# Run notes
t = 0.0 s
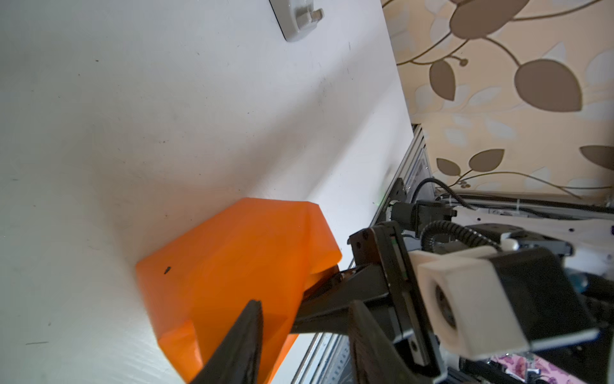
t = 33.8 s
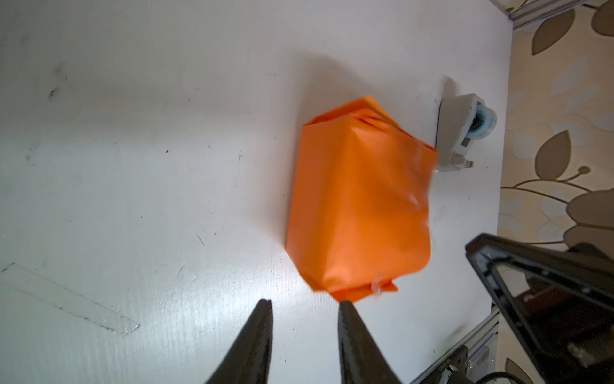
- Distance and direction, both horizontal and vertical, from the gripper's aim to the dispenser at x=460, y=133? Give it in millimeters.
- 257mm to the right, then 11mm up.
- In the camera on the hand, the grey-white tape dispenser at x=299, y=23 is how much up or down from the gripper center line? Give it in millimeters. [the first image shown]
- 148mm up.
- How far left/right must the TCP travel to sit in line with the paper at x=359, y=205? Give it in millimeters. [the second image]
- 51mm to the right.
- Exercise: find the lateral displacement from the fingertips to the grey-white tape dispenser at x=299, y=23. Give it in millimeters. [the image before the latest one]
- 5mm to the left.
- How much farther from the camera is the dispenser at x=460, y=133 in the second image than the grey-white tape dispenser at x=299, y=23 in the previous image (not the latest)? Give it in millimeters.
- 68mm.
